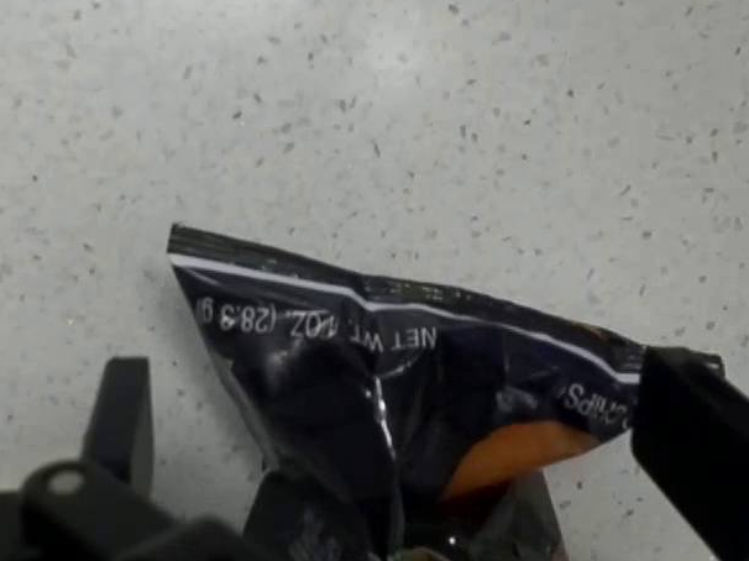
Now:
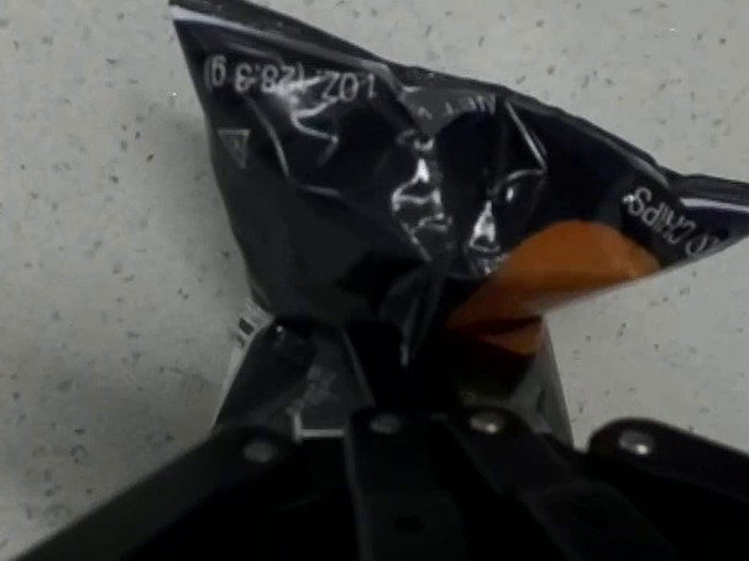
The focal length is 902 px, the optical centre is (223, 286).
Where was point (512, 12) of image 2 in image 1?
[676, 266]
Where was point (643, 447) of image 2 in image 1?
on the gripper
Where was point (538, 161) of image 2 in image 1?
moved
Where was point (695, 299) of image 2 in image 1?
out of view
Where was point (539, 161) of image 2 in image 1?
moved
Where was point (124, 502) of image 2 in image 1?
on the gripper
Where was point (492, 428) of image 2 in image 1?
on the gripper
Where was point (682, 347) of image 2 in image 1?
out of view
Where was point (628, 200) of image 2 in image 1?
moved
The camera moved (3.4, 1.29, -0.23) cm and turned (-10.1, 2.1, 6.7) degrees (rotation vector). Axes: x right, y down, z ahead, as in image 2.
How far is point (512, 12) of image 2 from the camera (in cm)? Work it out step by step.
Same point in image 1: (676, 266)
Lens distortion: small
Corrected for the turn = (676, 266) rotated by (10.1, -2.1, -6.7) degrees = (631, 55)
Shift in x = 631 - 512 = 119 px
Pixels from centre = 631 - 223 = 408 px
Depth = (focal length * move right - pixels from centre * move ahead) / shift = (902 * 3.4 - 408 * (-0.23)) / 119 = (3066.8 - (-93.84)) / 119 = 3160.64 / 119 = 26.6 cm
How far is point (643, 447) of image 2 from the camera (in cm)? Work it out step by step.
Same point in image 1: it moves with the camera, so can't triangulate
Estimated depth ≈ 11.9 cm
